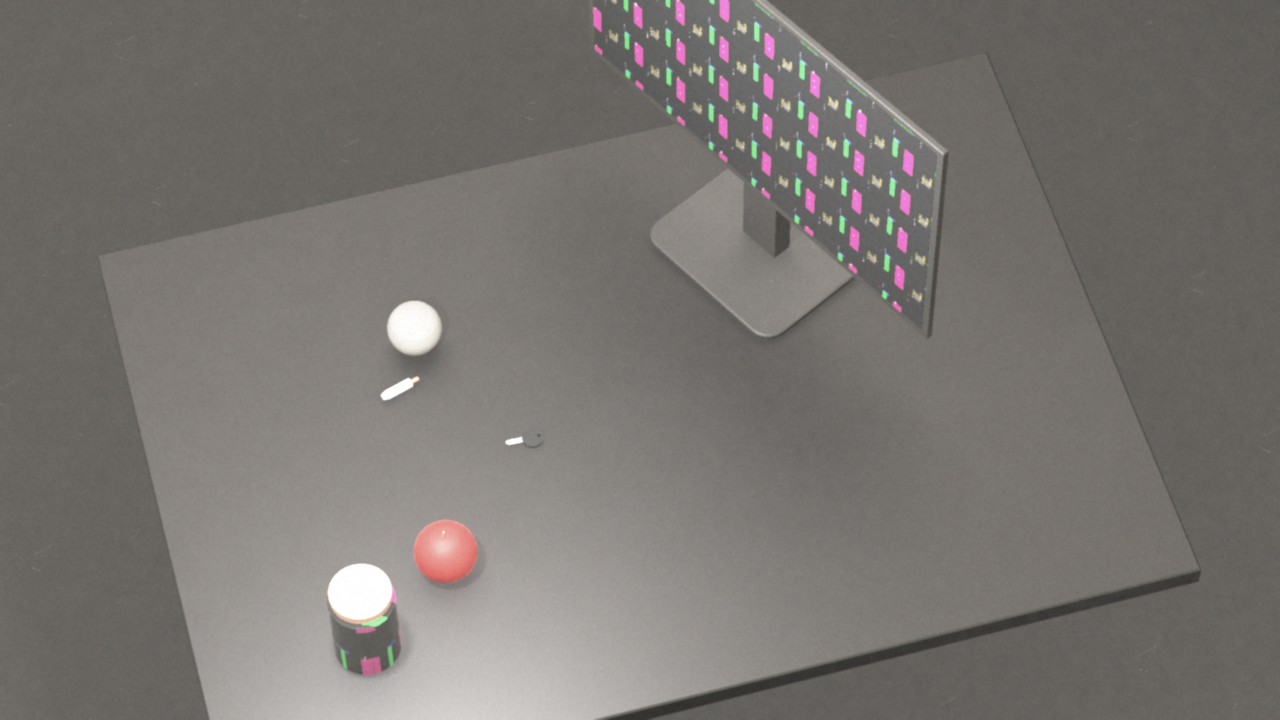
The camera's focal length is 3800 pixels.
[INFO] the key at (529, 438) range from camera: 4.42 m.
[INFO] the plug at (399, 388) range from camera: 4.45 m.
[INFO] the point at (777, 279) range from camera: 4.53 m.
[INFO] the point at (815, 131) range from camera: 4.24 m.
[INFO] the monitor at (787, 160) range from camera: 4.34 m.
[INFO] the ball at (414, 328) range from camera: 4.44 m.
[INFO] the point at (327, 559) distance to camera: 4.34 m.
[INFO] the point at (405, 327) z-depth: 4.44 m.
